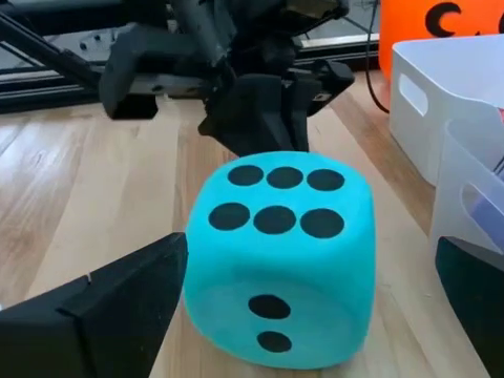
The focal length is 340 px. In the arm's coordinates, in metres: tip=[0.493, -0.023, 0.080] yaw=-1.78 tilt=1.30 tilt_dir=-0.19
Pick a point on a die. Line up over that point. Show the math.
Die: at (279, 282)
Where the gripper would land: (315, 300)
Offset right in the image ≈ -0.012 m
Offset up in the image ≈ 0.005 m
Image right, in the arm's axes = (cos(yaw), sin(yaw)) = (cos(-1.78), sin(-1.78)) = (-0.208, -0.978)
Image up, in the arm's axes = (-sin(yaw), cos(yaw)) = (0.978, -0.208)
Move = offset right × image right + offset up × image up = -0.012 × (-0.208, -0.978) + 0.005 × (0.978, -0.208) = (0.007, 0.011) m
Target = tip + move = (0.493, -0.023) + (0.007, 0.011) = (0.500, -0.012) m
Distance to move = √(0.007² + 0.011²) = 0.013 m
Lined up before the move (within 0.02 m)? 0.013 < 0.02, so yes
